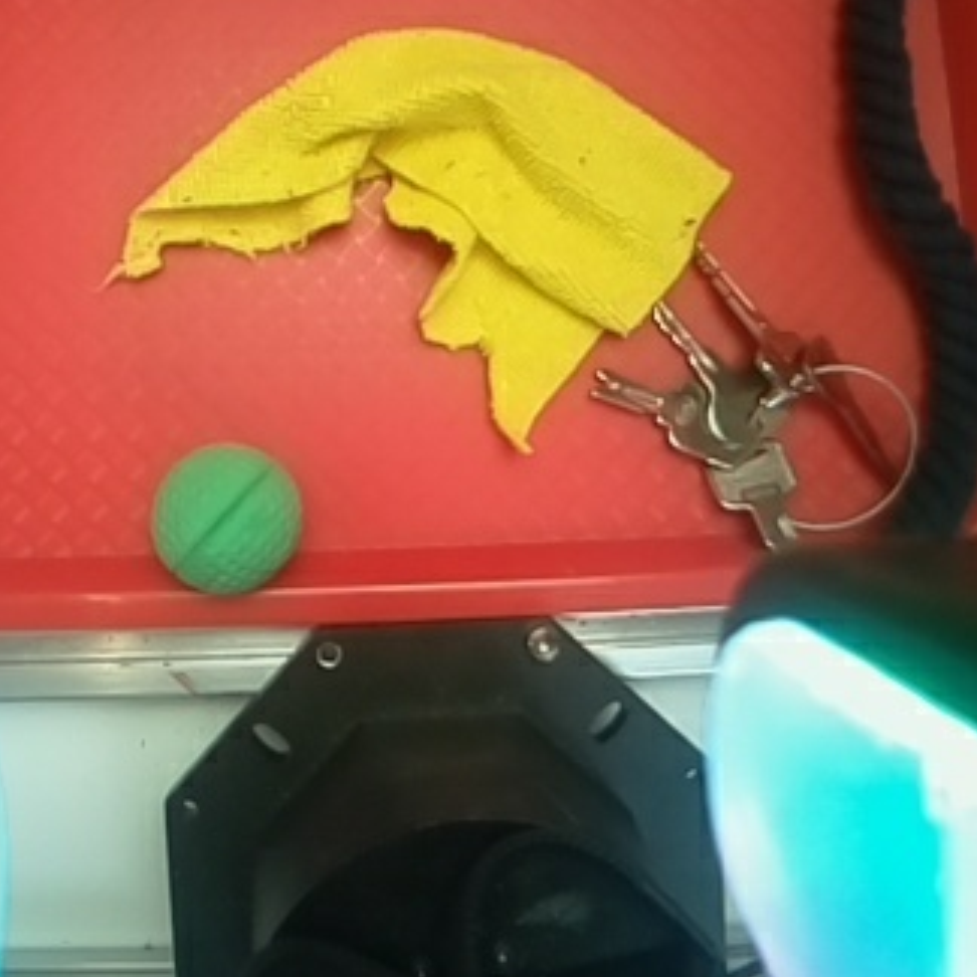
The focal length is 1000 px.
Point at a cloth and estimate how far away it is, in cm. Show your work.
Pixel: (486, 179)
Edges: (232, 121), (655, 305)
Span in the image = √((655 - 232)² + (305 - 121)²) = 461 px
True span ≈ 13.8 cm
Depth = focal length × true span / span in the image = 1000 × 13.8 / 461 = 29.9 cm
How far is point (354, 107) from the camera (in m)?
0.296
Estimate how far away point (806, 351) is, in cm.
30.1
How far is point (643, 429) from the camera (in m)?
0.300
